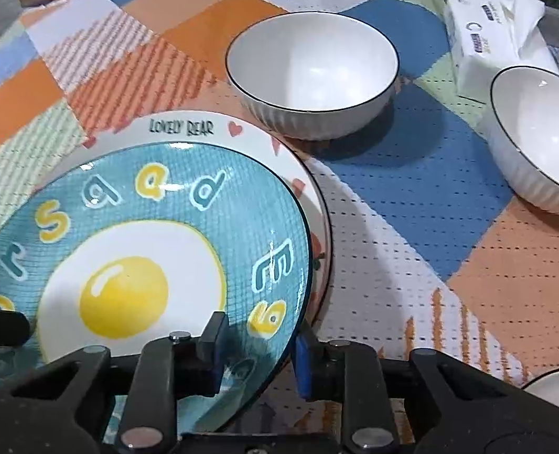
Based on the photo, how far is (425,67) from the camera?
32.3cm

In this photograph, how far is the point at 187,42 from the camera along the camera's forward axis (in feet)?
1.198

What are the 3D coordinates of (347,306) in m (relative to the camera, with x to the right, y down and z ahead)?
(0.040, 0.047, 0.224)

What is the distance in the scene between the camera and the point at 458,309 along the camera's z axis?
0.217 meters

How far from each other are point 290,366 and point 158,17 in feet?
1.342

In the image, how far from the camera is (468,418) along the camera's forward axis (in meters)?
0.058

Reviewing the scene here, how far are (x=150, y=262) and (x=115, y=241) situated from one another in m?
0.035

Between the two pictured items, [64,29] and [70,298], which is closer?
[70,298]

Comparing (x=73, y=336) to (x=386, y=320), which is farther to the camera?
(x=386, y=320)

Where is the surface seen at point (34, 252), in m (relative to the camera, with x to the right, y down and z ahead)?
(-0.154, 0.016, 0.212)

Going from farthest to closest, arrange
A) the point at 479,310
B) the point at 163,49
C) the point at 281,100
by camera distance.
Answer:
the point at 163,49, the point at 281,100, the point at 479,310

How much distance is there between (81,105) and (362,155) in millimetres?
266

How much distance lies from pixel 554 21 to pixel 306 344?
44.2 centimetres

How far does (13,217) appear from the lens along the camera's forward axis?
0.692 feet

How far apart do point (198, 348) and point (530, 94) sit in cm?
29.2

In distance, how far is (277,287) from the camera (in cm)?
16.5

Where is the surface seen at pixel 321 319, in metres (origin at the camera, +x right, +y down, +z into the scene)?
(0.024, 0.053, 0.221)

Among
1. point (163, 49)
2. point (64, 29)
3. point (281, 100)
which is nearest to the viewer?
point (281, 100)

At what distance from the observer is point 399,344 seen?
0.689 ft

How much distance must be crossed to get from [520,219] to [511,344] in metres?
0.092

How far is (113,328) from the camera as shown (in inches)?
7.31

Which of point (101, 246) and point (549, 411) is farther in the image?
point (101, 246)

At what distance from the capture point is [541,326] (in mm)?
204
